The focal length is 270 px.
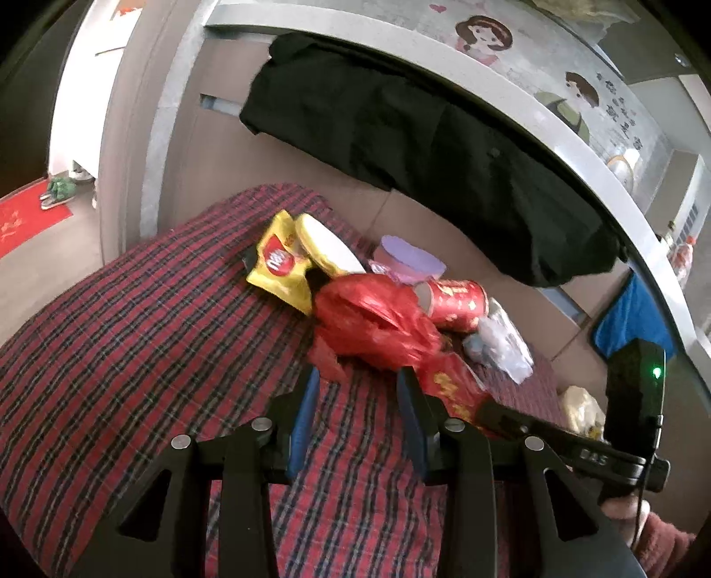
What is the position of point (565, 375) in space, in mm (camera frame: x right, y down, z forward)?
(448, 161, 444)

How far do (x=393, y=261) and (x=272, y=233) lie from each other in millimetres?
171

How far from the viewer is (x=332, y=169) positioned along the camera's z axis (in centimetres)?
39.5

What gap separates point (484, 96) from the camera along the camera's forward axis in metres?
0.261

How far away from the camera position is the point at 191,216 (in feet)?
1.671

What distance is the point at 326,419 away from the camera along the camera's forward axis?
0.578 feet

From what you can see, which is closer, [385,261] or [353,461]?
[353,461]

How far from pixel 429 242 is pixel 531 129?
24.1 cm

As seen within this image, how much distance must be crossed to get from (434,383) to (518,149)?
1.089 ft

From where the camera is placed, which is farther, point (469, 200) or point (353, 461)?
point (469, 200)

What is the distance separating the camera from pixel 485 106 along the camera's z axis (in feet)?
0.904

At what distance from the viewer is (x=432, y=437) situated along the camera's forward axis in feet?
0.233

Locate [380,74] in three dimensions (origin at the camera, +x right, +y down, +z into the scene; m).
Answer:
(0.034, -0.320, 0.289)

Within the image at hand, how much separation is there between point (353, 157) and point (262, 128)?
0.145 meters

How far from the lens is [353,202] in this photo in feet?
1.357

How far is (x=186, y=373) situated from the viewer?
0.499ft

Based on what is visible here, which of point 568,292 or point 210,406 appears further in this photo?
point 568,292

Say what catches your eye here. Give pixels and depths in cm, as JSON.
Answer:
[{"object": "yellow snack packet", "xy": [277, 266], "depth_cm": 23.1}, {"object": "brown headboard panel", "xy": [213, 178], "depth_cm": 45.2}, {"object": "black garment", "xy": [422, 146], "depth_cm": 32.9}, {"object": "red-and-dark plaid cover", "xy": [146, 355], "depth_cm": 14.3}, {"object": "crumpled red plastic bag", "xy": [373, 324], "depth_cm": 20.1}]
